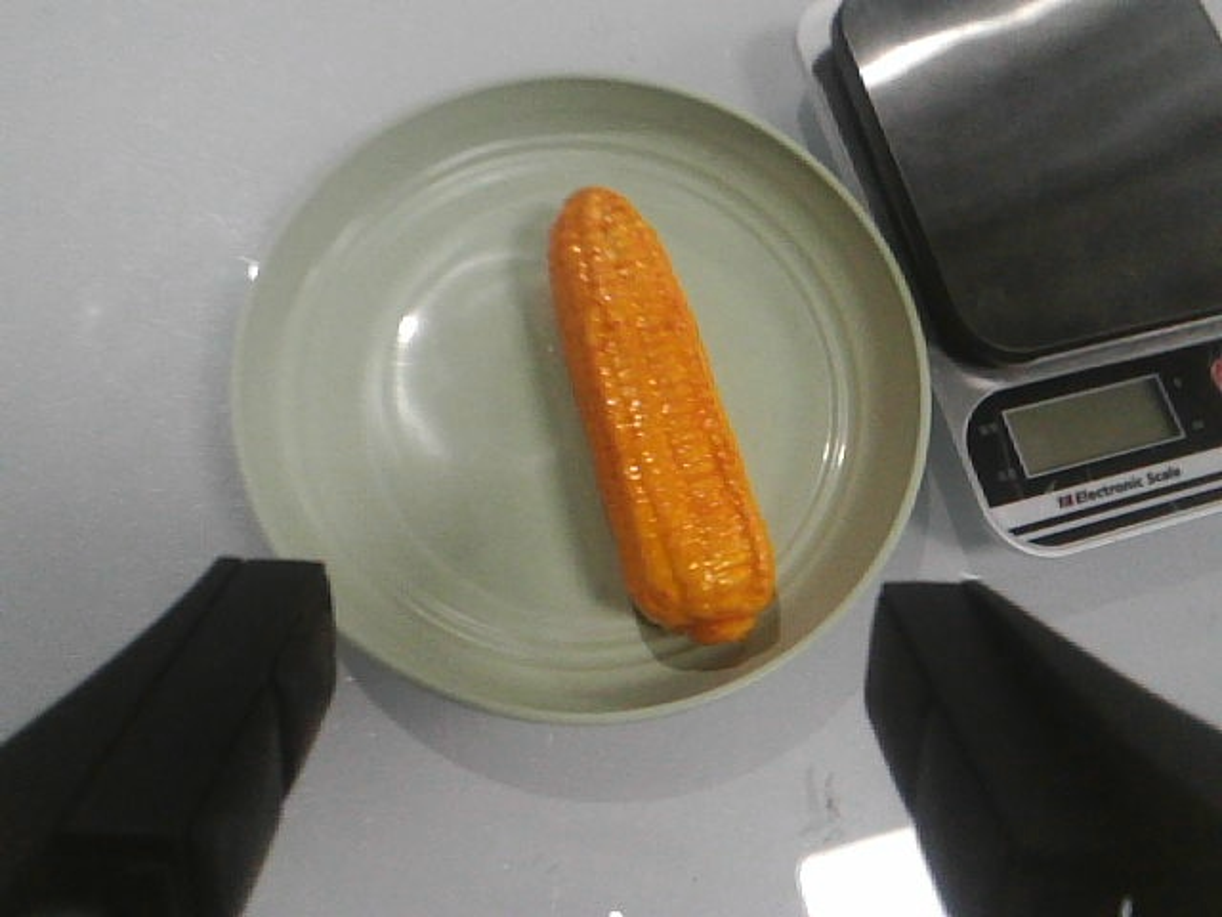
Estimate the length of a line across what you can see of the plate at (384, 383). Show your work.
Physical span ≈ 19.2 cm
Edge pixels: (378, 134), (786, 658)
Span in pixels = √((786 - 378)² + (658 - 134)²) = 664 px
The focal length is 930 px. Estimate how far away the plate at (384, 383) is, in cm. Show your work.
Distance = focal length · physical span / span in pixels = 930 · 19.2 / 664 = 26.9 cm
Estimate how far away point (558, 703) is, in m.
0.239
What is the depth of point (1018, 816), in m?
0.074
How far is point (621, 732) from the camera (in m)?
0.263
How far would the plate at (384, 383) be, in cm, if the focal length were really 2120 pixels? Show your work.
Distance = focal length · physical span / span in pixels = 2120 · 19.2 / 664 = 61.3 cm
